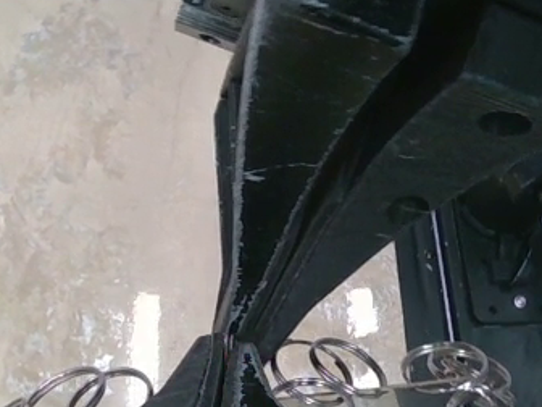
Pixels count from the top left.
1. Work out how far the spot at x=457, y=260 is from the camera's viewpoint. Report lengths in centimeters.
about 50.1 cm
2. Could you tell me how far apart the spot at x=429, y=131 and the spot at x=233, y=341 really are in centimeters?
about 6.8 cm
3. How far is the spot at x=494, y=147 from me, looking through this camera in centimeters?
about 10.4 cm
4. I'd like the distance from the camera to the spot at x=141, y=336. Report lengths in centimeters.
about 46.0 cm
